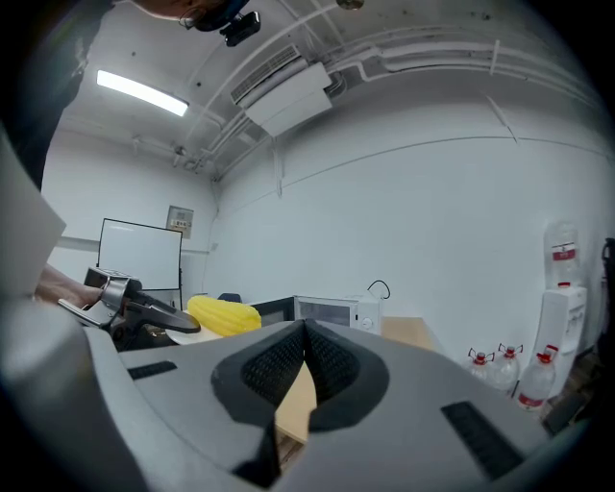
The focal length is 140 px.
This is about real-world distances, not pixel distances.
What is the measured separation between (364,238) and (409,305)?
0.566 m

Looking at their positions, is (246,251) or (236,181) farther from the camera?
(236,181)

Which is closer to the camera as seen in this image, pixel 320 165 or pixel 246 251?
pixel 320 165

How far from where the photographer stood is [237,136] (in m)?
1.657

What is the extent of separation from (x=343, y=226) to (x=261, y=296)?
1138 millimetres

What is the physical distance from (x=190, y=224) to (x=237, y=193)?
3.295ft

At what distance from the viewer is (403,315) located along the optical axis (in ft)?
2.720

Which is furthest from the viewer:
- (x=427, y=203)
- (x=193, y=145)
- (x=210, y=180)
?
(x=210, y=180)

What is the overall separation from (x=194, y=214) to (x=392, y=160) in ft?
9.504

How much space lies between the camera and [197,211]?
7.116ft

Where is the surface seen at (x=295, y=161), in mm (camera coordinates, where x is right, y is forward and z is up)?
(-140, 1513, 957)

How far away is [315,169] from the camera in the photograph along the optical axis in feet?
4.435

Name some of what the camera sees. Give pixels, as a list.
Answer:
- corn [223,316]

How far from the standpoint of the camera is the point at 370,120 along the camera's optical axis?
1092 millimetres

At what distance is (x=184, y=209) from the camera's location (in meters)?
1.997

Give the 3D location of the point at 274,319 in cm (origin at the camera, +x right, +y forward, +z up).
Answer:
(-14.5, 58.1, -31.9)

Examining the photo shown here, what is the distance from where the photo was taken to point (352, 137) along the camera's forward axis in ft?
3.862

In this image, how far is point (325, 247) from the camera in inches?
47.18
